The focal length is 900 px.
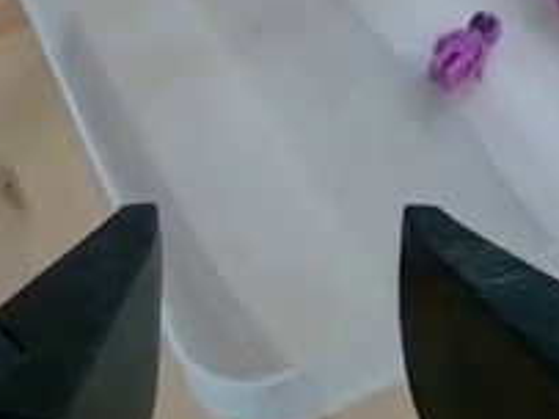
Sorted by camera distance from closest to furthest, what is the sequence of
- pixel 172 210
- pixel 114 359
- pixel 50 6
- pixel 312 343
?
pixel 114 359 < pixel 312 343 < pixel 172 210 < pixel 50 6

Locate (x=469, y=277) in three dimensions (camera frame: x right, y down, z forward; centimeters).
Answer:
(1.8, 0.6, 9.0)

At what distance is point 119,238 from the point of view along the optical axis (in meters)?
0.094

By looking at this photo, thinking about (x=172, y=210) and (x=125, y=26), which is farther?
(x=125, y=26)

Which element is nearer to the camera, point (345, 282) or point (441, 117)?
point (345, 282)

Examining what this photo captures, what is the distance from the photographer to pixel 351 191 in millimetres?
297

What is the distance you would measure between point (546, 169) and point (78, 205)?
0.507 feet

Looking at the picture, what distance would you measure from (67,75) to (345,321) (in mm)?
134

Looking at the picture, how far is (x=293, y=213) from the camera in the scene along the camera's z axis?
0.293 m

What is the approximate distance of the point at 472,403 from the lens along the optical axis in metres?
0.089

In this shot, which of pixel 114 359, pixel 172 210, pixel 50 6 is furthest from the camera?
pixel 50 6

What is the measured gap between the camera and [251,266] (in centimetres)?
28.2

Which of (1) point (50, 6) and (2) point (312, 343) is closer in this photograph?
(2) point (312, 343)

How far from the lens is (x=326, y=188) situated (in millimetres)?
297

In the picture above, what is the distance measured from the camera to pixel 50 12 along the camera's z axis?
334mm

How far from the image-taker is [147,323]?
90mm

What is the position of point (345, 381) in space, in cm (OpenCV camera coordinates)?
(1.7, 4.6, 25.1)

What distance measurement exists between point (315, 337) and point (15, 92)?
13.8cm

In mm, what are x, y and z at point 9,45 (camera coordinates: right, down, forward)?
(-101, -61, 326)

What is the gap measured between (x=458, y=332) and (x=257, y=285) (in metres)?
0.190

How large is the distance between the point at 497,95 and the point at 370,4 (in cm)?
6.0

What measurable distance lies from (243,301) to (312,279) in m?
0.022

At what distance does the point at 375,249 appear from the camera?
0.940 ft
